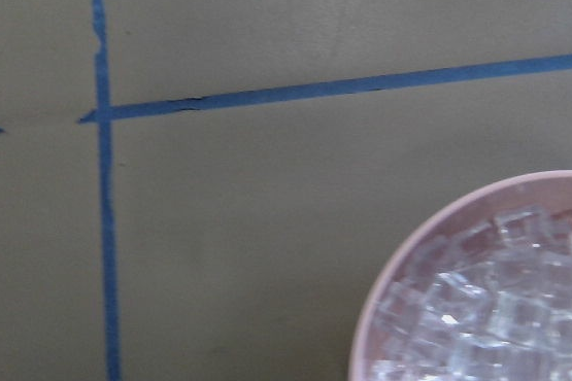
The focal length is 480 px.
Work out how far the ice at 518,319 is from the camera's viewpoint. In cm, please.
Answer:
Approximately 25.6 cm.
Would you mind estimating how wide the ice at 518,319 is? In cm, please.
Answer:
Approximately 2.8 cm.
